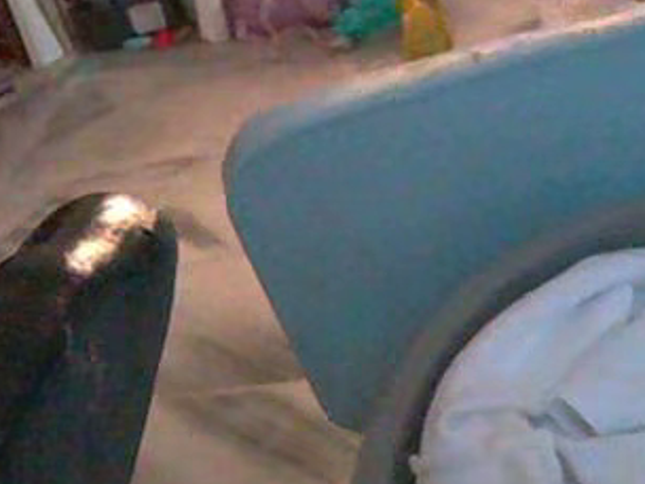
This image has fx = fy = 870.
What is the distance between the point at (610, 47) and the point at (438, 387), measured point to point?
[a] 1.5 inches
[b] 7.1 inches
[c] 3.3 inches
Answer:
[b]
What is the distance between the point at (517, 459) and the point at (622, 212), measured point to point?
[a] 5.8 inches
[b] 2.9 inches
[c] 11.7 inches
Answer:
[a]
What is the distance between the point at (400, 442) and the point at (72, 383), measured point to point?
[a] 1.4 inches
[b] 2.5 inches
[c] 4.7 inches
[d] 8.8 inches
Answer:
[d]
From the camera's point of view, is the point at (438, 387) more than 6.2 inches away?
[a] No
[b] Yes
Answer:
[b]
What is the distance between the camera and the point at (400, 442)?
[a] 3.9 inches
[b] 11.2 inches
[c] 6.6 inches
Answer:
[b]
Depth estimate for the point at (578, 339), please.
[a] 79.0 inches
[b] 22.2 inches
[c] 11.7 inches
[d] 41.8 inches
Answer:
[c]
